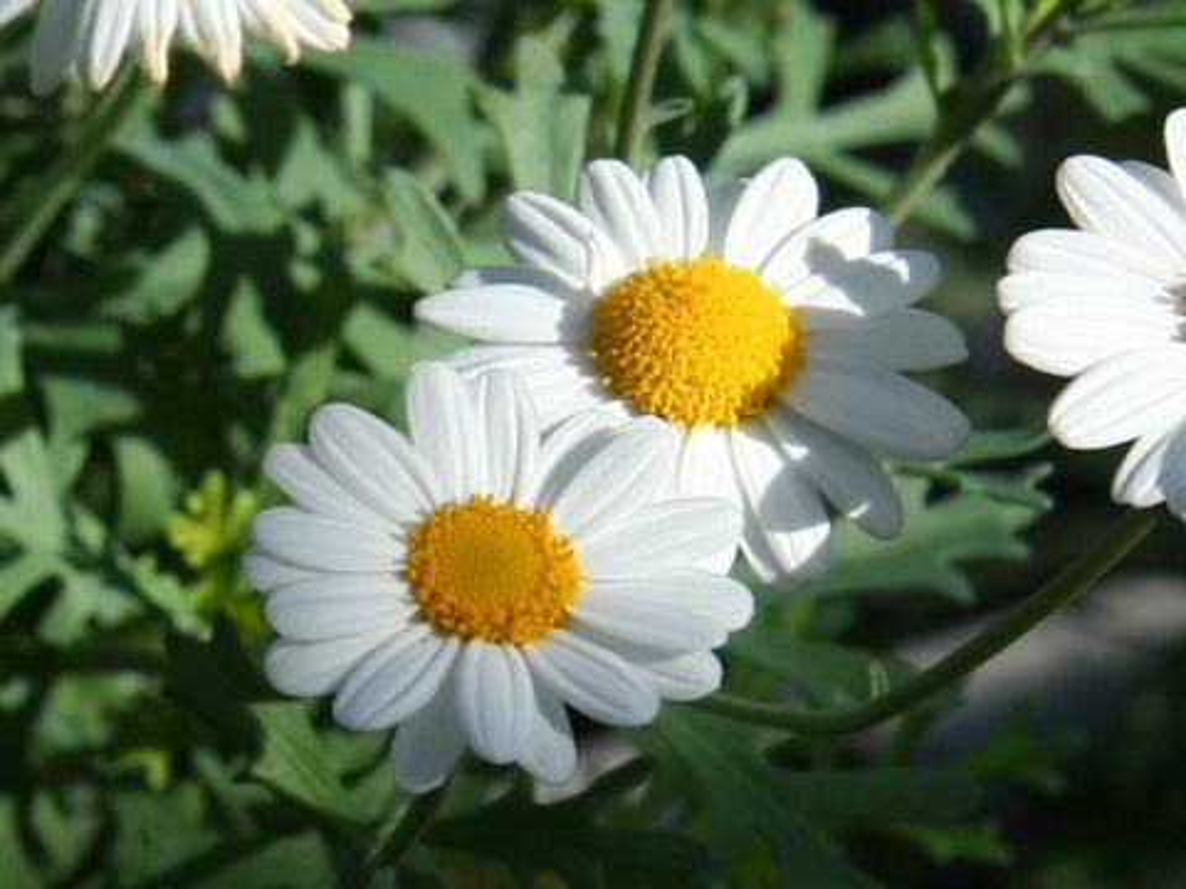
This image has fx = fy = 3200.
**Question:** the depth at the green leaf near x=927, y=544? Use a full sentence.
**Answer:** The green leaf near x=927, y=544 has a depth from the camera of 29.5 cm.

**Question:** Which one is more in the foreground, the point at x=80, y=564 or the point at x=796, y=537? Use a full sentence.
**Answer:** Comparing the point at x=80, y=564 with the point at x=796, y=537, the nearer to the camera is the point at x=796, y=537.

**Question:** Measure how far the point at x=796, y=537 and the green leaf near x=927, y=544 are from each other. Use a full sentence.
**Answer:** A string stretched from the point at x=796, y=537 to the green leaf near x=927, y=544 would measure 7.1 cm.

